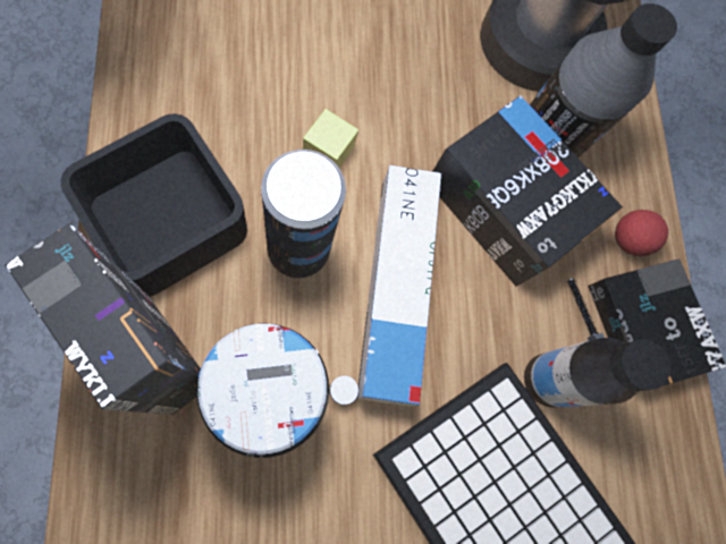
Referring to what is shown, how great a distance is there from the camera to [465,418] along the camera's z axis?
17.53 inches

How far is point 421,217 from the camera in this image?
0.459 m

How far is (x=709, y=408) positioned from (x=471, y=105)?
1.072 feet

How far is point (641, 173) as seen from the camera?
1.778 ft

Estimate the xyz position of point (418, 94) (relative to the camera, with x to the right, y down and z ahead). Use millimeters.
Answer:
(50, -164, 533)

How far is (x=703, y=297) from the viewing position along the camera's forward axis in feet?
4.159

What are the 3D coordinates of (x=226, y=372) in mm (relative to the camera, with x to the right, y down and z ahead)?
(-83, 61, 340)

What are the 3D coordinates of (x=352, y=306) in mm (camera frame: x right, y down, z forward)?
(-9, 29, 473)

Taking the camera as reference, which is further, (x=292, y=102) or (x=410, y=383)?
(x=292, y=102)

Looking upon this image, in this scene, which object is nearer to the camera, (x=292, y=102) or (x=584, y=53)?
(x=584, y=53)

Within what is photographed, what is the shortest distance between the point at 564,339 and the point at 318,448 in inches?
8.79

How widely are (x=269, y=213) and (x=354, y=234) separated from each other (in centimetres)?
14.7

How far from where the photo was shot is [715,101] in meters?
1.403

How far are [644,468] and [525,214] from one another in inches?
8.88

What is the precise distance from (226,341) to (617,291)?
0.319m

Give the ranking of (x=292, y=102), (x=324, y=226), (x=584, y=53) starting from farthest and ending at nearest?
(x=292, y=102)
(x=584, y=53)
(x=324, y=226)

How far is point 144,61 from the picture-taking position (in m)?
0.505

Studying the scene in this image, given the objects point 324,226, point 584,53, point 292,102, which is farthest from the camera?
point 292,102

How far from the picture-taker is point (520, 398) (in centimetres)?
45.8

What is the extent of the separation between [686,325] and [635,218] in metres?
0.095

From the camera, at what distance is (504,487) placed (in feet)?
1.431

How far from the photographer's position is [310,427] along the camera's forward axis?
13.38 inches

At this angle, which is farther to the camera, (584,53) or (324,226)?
(584,53)
